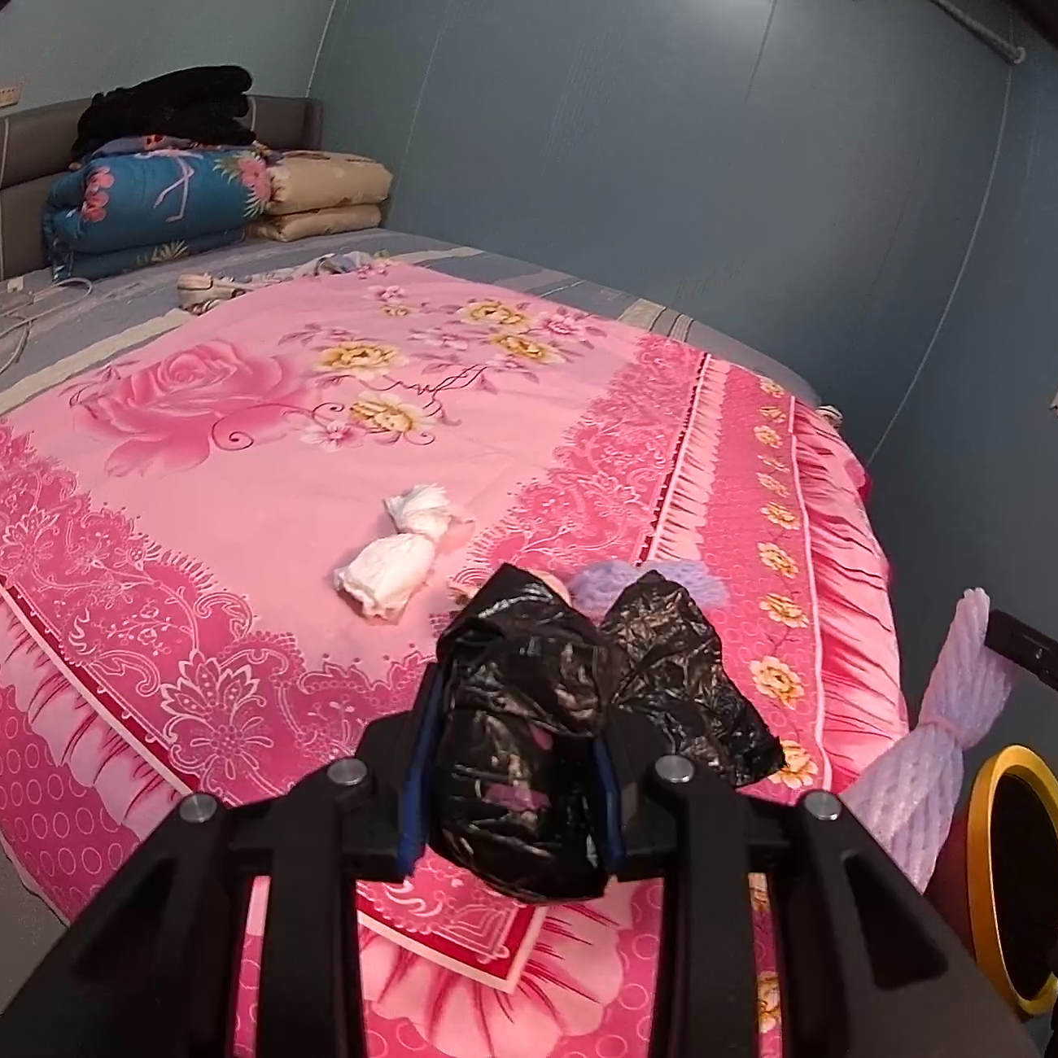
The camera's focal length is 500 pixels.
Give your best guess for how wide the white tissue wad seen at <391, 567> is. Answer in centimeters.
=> Around 4.5 cm
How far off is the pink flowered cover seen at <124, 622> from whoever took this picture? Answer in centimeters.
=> Around 25.4 cm
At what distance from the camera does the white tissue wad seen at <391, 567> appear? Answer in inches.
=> Around 12.9 in
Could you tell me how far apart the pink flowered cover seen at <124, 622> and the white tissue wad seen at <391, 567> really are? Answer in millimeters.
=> Around 191 mm
